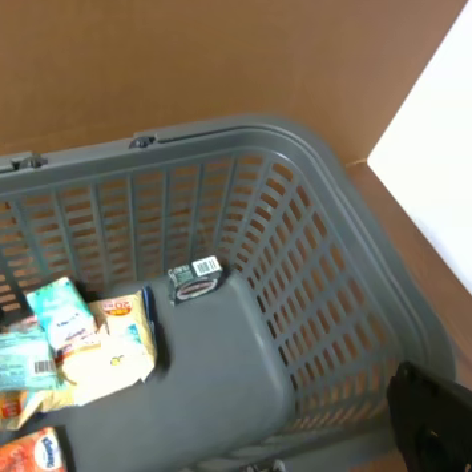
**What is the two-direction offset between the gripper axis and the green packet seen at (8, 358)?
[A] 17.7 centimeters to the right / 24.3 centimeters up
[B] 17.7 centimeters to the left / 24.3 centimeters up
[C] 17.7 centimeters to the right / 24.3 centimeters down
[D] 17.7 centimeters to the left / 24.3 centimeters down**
[D] 17.7 centimeters to the left / 24.3 centimeters down

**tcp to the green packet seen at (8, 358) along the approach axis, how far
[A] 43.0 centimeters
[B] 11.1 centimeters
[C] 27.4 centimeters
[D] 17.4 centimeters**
[C] 27.4 centimeters

